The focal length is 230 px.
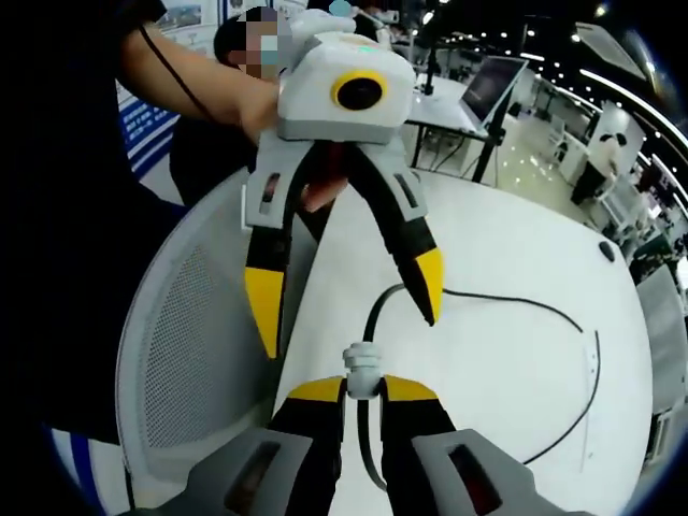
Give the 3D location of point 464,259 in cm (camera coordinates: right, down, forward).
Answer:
(20.3, -1.5, 38.3)

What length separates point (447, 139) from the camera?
2.096m

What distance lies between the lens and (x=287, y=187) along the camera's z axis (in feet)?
0.370

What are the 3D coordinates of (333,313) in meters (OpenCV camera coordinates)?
(-0.029, 0.065, 0.319)

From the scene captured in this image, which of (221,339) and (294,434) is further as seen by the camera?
(221,339)

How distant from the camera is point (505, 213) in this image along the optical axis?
1.556 feet

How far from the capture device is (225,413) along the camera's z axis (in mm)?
217

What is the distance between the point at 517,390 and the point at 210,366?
1.443 feet

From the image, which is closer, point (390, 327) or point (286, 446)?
point (286, 446)

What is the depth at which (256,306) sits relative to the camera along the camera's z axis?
0.353 feet

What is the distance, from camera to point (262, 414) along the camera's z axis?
266 mm

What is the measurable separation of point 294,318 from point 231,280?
0.392ft

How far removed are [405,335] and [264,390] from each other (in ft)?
0.729

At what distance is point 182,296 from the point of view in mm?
212

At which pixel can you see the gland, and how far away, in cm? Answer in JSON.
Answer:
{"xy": [362, 366], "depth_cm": 11.5}

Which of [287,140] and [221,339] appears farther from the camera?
[221,339]

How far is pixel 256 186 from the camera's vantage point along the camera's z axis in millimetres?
109

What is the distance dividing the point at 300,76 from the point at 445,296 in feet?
1.123
